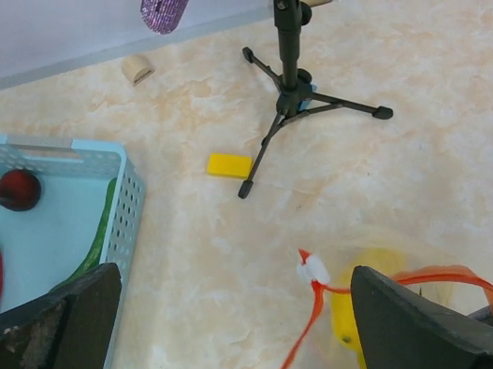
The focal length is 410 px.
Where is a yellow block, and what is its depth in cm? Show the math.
Position in the image: (229, 165)
Opposite edges: (208, 163), (250, 168)
Apparent size = √((250 - 208)² + (168 - 163)²) = 42 px
Actual size ≈ 5.0 cm
Distance = focal length × actual size / apparent size = 410 × 5.0 / 42 = 48.8 cm
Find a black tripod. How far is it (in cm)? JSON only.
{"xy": [303, 92], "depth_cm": 43.0}
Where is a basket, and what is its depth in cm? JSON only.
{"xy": [45, 235], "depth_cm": 49.2}
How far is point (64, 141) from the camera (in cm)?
42.6
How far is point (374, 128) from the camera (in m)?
0.469
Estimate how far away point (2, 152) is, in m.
0.464
